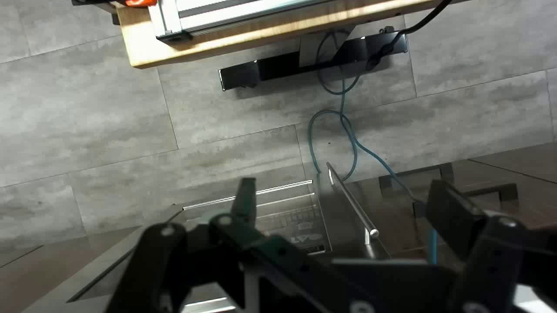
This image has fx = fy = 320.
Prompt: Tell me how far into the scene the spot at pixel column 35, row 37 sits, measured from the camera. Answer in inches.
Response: 47.5 inches

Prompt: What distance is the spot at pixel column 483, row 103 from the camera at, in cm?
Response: 115.7 centimetres

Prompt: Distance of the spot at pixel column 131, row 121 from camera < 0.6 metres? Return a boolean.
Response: false

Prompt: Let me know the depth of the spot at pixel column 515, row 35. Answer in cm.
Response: 112.4 centimetres

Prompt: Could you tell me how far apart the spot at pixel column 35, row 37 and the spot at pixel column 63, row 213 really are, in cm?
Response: 68.8 centimetres

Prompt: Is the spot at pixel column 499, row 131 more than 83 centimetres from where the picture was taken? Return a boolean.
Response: true

